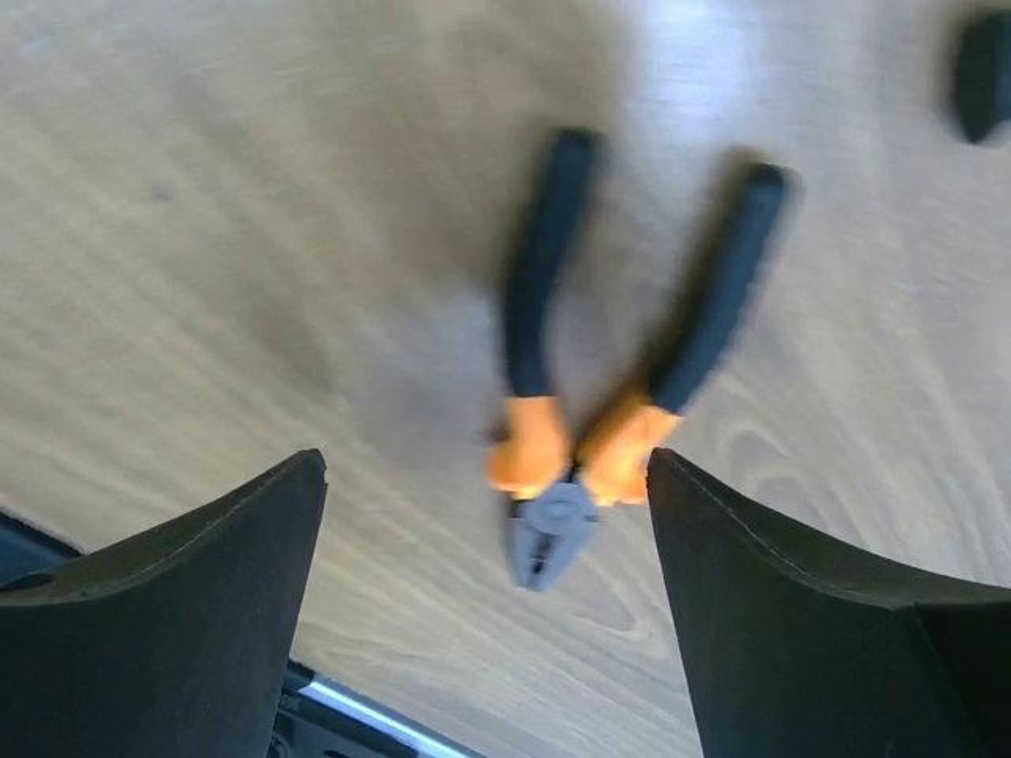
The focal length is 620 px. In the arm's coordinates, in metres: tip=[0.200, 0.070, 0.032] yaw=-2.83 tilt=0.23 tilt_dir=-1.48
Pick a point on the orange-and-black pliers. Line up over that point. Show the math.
Orange-and-black pliers: pixel (556, 480)
Where the gripper would land: (482, 407)
Error right in the picture ≈ 0.019 m
Error up in the picture ≈ -0.018 m
Picture right, in the arm's axes = (cos(yaw), sin(yaw)) = (cos(-2.83), sin(-2.83)) = (-0.952, -0.307)
Picture up, in the arm's axes = (-sin(yaw), cos(yaw)) = (0.307, -0.952)
Move = error right × picture right + error up × picture up = 0.019 × (-0.952, -0.307) + (-0.018) × (0.307, -0.952) = (-0.024, 0.011) m
New position = tip + move = (0.200, 0.070) + (-0.024, 0.011) = (0.176, 0.081) m
Distance to move = √((-0.024)² + 0.011²) = 0.026 m
Lined up before moving (within 0.02 m)? 0.026 ≥ 0.02, so no
